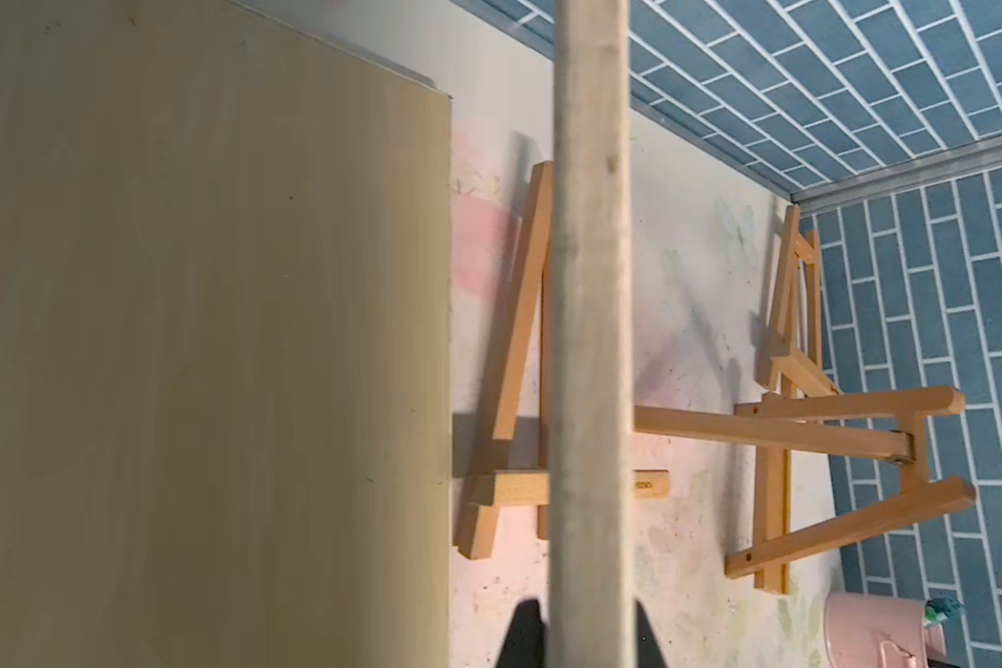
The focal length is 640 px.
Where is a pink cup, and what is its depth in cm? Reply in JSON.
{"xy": [879, 634], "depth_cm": 78.8}
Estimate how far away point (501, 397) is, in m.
0.450
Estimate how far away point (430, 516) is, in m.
0.395
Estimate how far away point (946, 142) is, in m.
0.891
